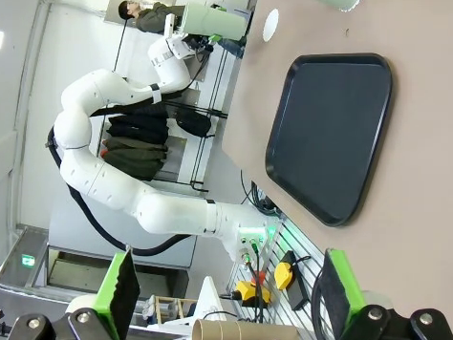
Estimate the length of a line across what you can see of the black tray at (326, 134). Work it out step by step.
True size ~ 26.4 cm
Opposite edges: (305, 207), (348, 55)
Size in the image = sqrt((348 - 305)**2 + (207 - 55)**2) = 158 px
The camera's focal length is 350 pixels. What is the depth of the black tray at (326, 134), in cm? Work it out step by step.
Distance from the camera = focal length * true size / size in the image = 350 * 26.4 / 158 = 58.5 cm
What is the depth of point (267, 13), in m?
0.95
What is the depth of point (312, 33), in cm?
67.3
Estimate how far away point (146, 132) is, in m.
4.02
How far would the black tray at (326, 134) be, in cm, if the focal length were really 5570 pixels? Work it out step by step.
Distance from the camera = focal length * true size / size in the image = 5570 * 26.4 / 158 = 930.7 cm
